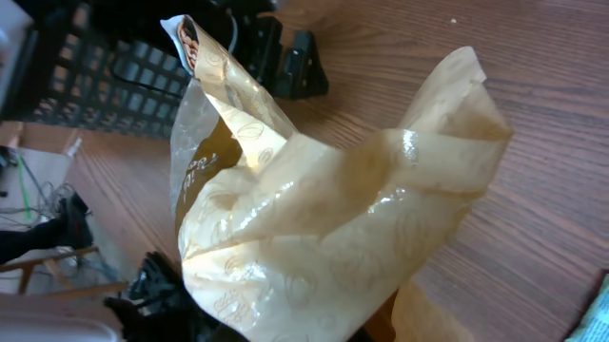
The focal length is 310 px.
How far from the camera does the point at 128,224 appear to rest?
2.073 feet

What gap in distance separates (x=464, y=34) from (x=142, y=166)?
60.9cm

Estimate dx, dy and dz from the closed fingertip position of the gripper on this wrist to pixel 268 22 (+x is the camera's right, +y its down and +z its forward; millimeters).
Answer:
(-30, -170, 187)

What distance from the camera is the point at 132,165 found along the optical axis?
0.654 meters

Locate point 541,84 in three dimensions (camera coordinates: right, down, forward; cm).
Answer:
(24.9, -8.9, 31.7)

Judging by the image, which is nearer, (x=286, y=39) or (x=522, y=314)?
(x=522, y=314)

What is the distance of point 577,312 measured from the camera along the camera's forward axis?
0.279m

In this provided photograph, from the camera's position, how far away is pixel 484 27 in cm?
35.1

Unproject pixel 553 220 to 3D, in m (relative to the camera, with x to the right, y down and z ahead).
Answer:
(0.244, 0.050, 0.296)

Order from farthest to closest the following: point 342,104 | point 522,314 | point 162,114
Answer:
point 162,114 > point 342,104 > point 522,314

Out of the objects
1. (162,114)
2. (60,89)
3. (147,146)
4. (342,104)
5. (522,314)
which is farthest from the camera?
(147,146)

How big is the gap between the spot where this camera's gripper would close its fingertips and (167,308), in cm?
45.6

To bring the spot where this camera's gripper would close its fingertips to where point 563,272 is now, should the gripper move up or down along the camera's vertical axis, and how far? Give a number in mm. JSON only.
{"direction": "down", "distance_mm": 62}

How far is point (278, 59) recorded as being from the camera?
0.286 metres

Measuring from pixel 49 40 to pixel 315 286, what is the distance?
372 millimetres

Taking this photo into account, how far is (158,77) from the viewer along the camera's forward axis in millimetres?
419

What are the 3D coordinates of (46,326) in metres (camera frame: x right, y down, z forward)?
(-0.243, 0.150, 0.292)

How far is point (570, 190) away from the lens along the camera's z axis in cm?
29.3

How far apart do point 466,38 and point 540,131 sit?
0.441ft

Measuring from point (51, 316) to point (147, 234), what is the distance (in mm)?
304

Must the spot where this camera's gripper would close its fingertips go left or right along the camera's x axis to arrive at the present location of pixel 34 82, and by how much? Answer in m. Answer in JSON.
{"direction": "left", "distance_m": 0.273}

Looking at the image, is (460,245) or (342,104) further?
(342,104)

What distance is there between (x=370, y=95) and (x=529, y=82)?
17.2cm

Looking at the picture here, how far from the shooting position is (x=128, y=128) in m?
0.439

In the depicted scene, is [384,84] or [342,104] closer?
[384,84]

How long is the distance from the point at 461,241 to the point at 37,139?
90.9 cm

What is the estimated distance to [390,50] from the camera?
403mm
